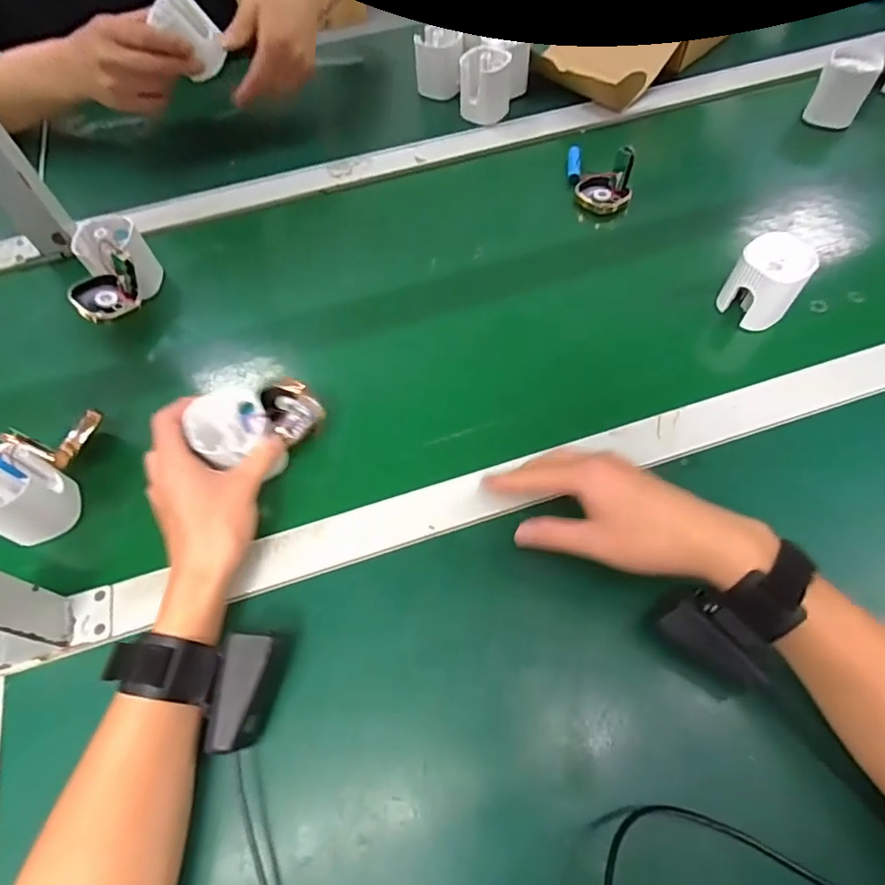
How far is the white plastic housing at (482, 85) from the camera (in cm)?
67.1
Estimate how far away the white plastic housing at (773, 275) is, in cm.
49.9
